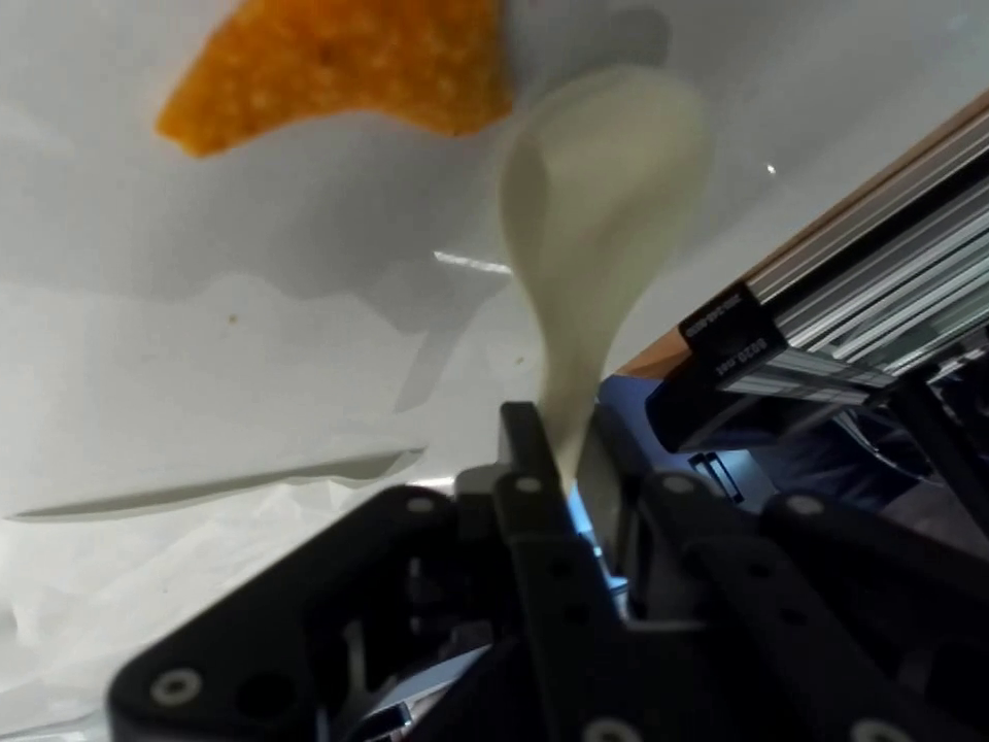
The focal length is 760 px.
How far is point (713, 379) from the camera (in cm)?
35.5
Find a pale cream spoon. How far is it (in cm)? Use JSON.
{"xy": [604, 181], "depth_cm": 14.0}
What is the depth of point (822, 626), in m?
0.09
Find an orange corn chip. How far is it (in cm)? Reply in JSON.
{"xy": [363, 68], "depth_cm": 9.9}
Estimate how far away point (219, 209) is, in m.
0.11
